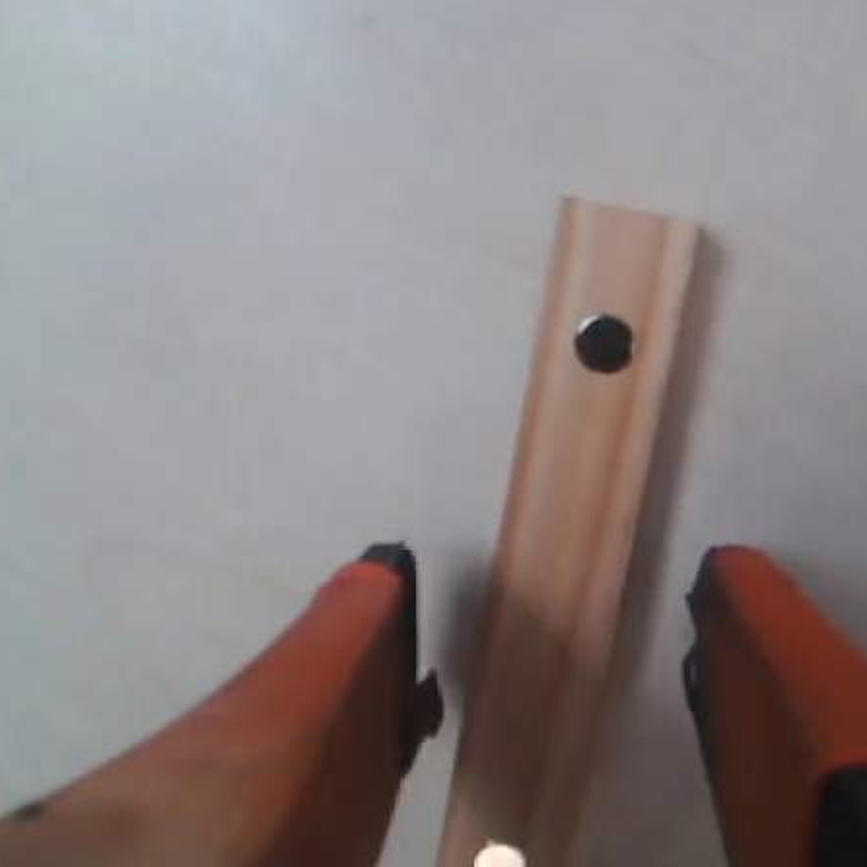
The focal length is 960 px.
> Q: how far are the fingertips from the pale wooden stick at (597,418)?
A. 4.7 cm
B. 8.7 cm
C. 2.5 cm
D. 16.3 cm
C
